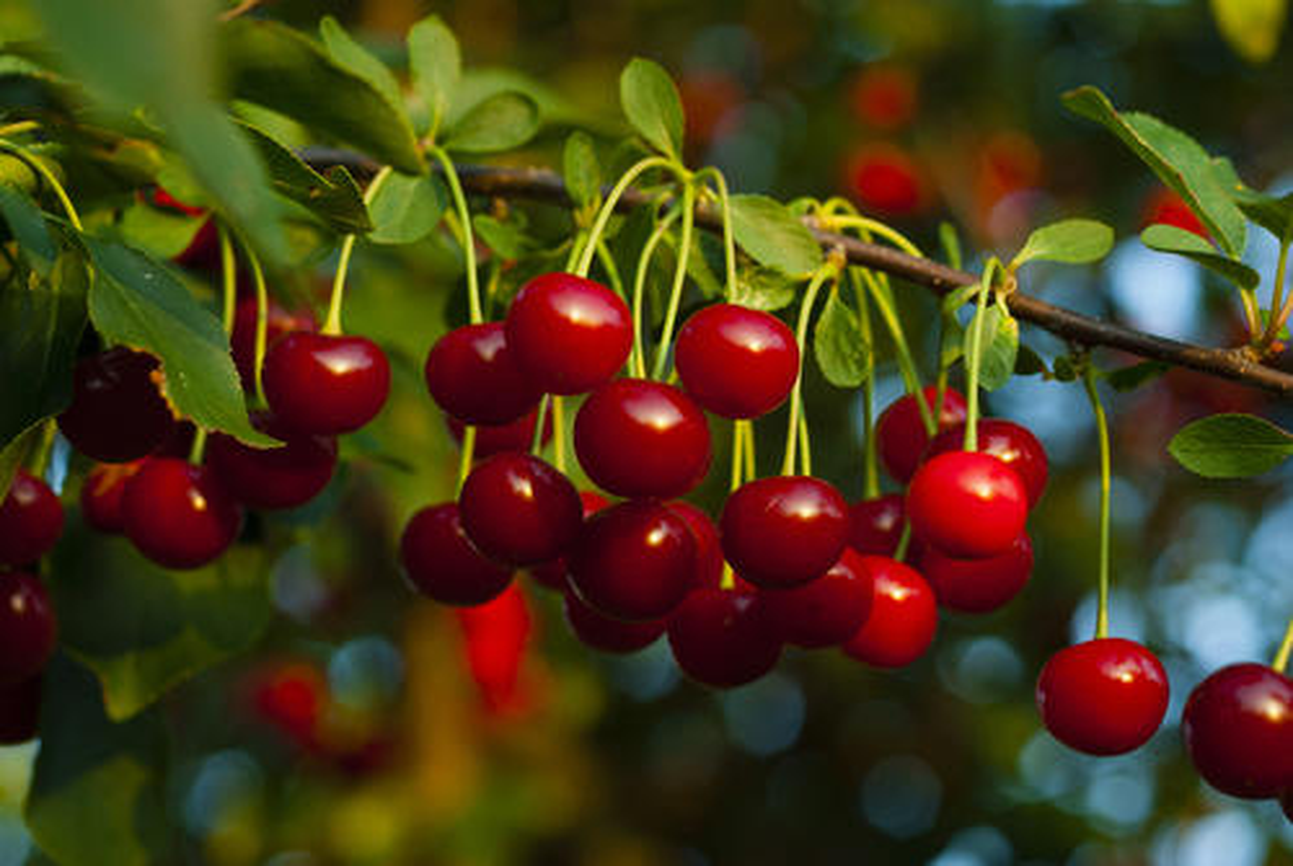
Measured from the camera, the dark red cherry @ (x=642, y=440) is 32.4cm away.
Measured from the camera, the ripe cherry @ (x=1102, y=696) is 34.8cm away.
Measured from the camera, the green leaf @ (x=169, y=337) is 31.0cm away.
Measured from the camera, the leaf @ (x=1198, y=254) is 34.1cm away.
